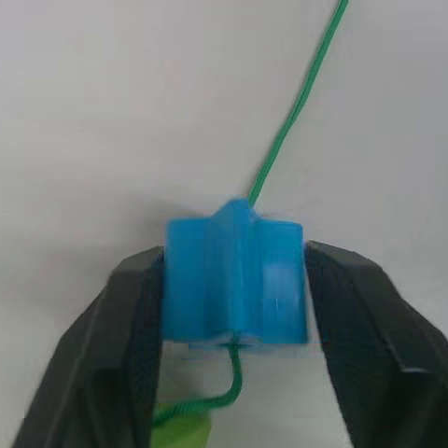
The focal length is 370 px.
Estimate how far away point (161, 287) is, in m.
0.088
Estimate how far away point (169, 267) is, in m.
0.090
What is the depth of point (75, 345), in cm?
6.4
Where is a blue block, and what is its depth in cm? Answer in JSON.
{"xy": [233, 270], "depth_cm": 7.6}
